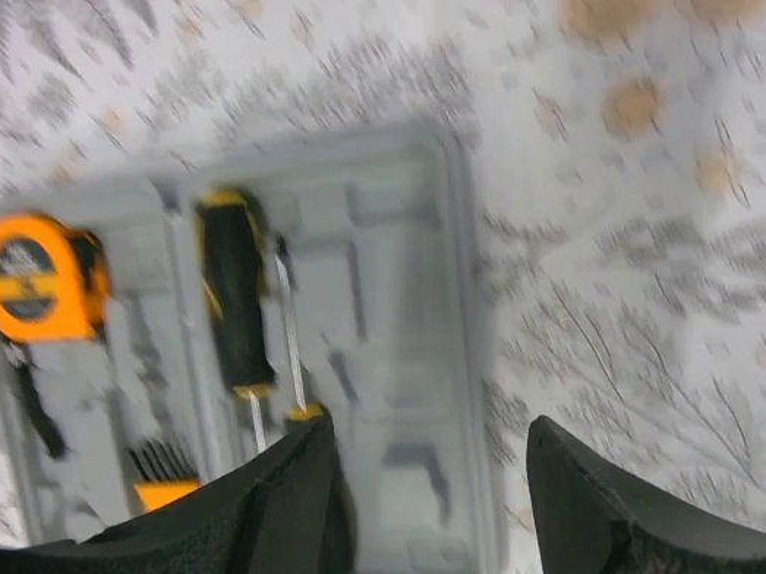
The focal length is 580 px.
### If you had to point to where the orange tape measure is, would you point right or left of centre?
Left

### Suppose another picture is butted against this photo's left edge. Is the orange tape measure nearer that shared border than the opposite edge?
Yes

